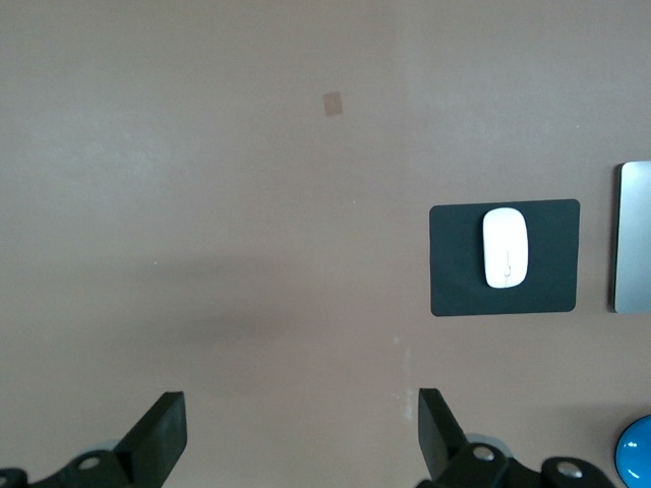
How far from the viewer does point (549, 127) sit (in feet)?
1.720

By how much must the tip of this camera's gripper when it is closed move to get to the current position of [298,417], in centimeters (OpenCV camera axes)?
(-3.7, 20.1, 44.7)

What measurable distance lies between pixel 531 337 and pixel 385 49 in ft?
1.491

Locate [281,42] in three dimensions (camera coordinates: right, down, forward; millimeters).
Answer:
(-63, -276, 524)

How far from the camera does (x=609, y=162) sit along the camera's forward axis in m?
0.528

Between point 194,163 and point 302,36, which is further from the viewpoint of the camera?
point 194,163

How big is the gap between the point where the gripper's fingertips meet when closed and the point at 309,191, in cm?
41.5

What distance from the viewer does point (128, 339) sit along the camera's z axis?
605mm

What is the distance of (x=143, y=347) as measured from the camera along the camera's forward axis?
0.606 m

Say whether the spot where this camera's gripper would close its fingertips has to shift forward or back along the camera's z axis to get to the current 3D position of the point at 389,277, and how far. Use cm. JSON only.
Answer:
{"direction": "forward", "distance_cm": 40.4}

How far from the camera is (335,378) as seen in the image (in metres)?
0.598

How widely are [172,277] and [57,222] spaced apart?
18.9cm

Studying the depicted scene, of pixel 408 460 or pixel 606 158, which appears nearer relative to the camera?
pixel 606 158

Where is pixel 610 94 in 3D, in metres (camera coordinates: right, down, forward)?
(0.371, -0.203, 0.514)

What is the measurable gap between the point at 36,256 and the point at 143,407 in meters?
0.284

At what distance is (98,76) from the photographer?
543 millimetres

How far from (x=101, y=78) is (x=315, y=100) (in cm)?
30.1

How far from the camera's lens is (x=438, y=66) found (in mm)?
519

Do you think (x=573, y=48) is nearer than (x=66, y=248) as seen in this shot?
Yes

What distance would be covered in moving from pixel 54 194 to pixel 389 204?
488mm

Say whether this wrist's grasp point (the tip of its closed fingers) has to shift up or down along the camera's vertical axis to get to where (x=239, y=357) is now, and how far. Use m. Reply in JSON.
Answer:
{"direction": "down", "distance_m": 0.104}

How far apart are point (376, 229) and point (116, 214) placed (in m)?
0.380

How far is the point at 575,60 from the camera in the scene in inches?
20.05

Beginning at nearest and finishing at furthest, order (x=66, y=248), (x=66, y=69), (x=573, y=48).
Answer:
(x=573, y=48) → (x=66, y=69) → (x=66, y=248)

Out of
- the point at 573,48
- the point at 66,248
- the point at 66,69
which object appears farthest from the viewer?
the point at 66,248

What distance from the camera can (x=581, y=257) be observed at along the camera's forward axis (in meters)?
0.550

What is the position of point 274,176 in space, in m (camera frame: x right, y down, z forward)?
(-0.076, -0.101, 0.553)
